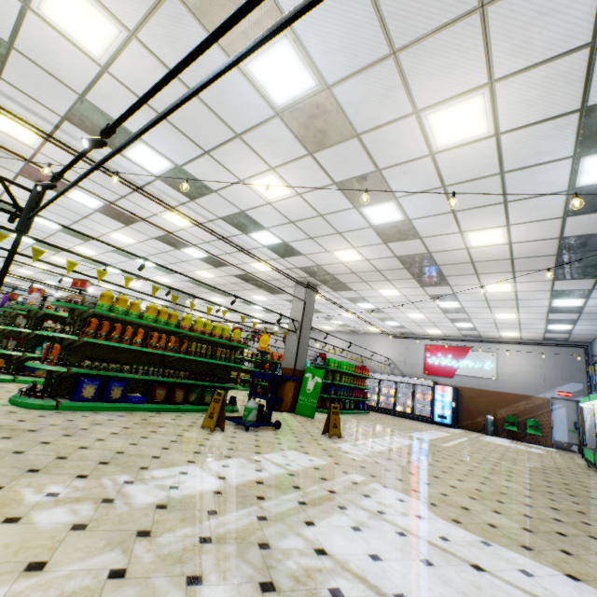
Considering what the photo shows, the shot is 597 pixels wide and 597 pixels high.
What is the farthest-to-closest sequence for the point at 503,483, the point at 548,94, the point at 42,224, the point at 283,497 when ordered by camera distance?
the point at 42,224, the point at 503,483, the point at 548,94, the point at 283,497

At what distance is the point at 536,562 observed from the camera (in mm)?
2695

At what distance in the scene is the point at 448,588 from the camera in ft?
6.94

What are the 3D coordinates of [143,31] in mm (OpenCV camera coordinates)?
(-1902, -3273, 3656)

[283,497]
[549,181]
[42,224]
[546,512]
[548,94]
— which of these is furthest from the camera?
[42,224]

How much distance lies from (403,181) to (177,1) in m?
4.09

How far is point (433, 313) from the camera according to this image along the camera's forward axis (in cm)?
1360

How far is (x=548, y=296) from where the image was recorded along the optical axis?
375 inches

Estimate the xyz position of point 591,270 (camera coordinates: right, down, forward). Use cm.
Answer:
(738, -72, 751)

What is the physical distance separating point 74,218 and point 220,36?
33.6ft

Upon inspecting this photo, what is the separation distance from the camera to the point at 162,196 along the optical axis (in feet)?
24.2

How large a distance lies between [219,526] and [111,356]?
218 inches

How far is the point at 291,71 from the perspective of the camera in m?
3.84

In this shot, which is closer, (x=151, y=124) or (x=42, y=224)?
(x=151, y=124)

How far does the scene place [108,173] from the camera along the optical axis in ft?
20.9

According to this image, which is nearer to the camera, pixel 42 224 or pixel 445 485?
pixel 445 485

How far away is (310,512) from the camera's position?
296 centimetres

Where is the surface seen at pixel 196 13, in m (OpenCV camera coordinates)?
(-1.16, -3.22, 3.38)

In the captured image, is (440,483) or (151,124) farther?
(440,483)

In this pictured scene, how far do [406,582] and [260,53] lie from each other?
5410mm

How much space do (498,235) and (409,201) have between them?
2401 millimetres

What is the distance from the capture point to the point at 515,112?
3.89 meters

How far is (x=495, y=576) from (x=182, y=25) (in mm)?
6276
